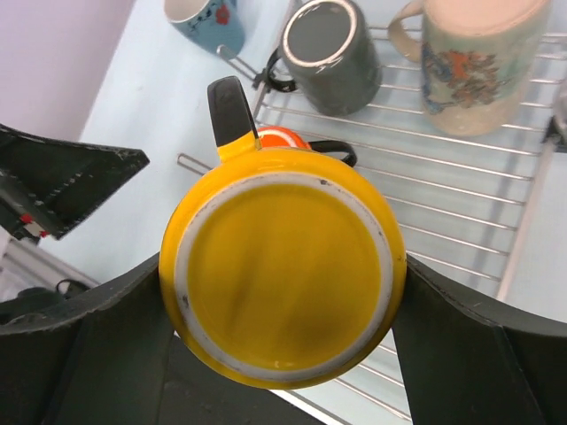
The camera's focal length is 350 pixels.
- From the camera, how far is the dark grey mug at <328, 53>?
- 12.1 in.
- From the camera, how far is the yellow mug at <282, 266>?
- 4.4 in.
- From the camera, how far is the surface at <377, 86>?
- 14.6 in.
